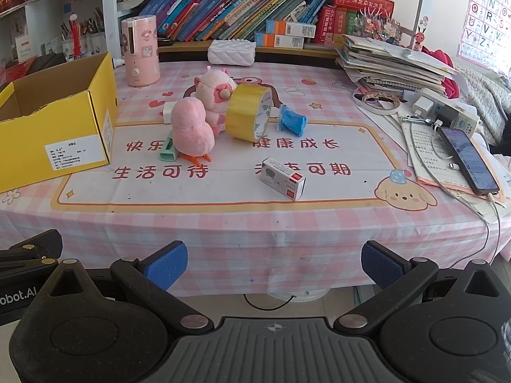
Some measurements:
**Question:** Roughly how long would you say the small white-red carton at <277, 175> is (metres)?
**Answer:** Approximately 0.057 m

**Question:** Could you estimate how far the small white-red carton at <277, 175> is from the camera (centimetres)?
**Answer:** Approximately 31.8 cm

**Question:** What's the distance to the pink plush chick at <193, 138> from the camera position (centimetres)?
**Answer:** Approximately 32.2 cm

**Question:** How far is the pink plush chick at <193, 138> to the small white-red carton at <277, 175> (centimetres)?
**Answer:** Approximately 11.4 cm

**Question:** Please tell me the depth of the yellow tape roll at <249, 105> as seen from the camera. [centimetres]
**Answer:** Approximately 35.1 cm

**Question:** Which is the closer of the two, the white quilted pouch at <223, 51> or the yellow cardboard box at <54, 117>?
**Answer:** The yellow cardboard box

